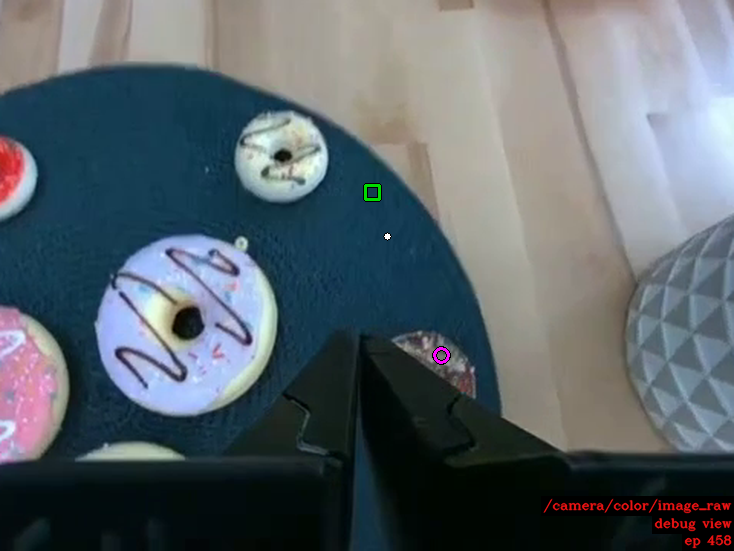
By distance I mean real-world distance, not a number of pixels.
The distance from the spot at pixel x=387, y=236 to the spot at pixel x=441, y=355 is 70mm.
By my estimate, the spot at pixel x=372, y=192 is 272mm from the camera.
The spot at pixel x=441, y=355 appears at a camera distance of 231mm.
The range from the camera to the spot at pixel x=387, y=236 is 265mm.
